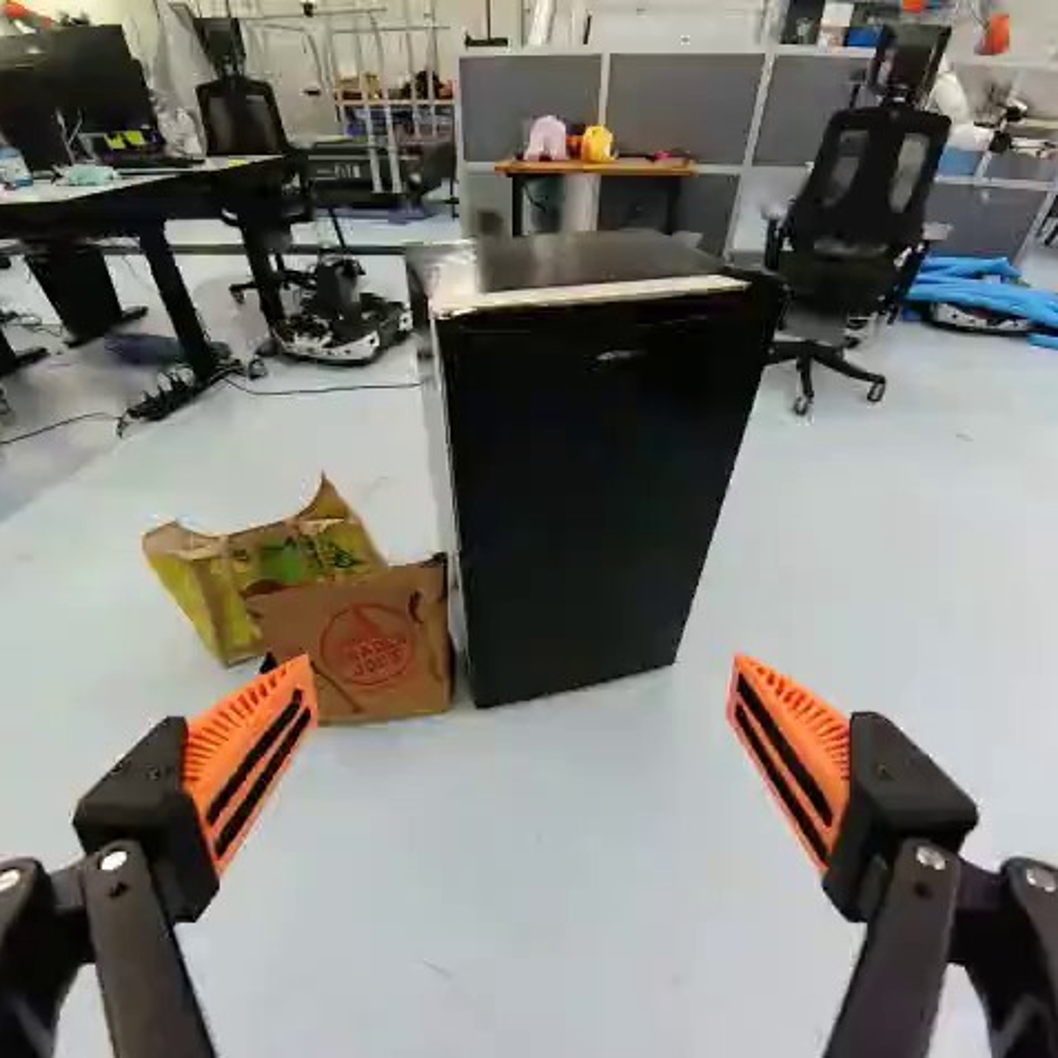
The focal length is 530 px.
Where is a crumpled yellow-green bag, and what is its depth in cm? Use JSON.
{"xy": [207, 586], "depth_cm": 113.6}
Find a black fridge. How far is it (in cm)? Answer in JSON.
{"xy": [608, 469], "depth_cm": 77.3}
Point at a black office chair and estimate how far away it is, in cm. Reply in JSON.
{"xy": [859, 211], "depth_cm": 179.2}
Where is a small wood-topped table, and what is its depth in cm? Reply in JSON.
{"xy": [648, 171], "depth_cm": 256.8}
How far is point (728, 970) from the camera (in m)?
0.77
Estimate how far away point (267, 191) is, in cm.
235.4
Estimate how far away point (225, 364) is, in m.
2.35
